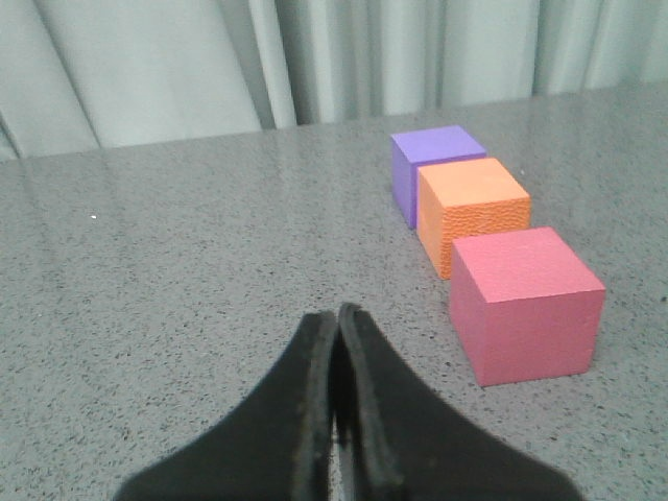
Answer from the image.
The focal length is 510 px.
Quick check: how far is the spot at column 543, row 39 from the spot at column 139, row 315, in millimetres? Approx. 580 millimetres
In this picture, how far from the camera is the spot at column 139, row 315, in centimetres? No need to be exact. Approx. 36 centimetres
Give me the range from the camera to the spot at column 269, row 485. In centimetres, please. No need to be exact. Approx. 6 centimetres
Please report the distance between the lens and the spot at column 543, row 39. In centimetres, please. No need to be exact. Approx. 65 centimetres
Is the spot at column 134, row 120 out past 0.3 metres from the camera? Yes
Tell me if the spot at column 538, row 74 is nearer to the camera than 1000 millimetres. Yes
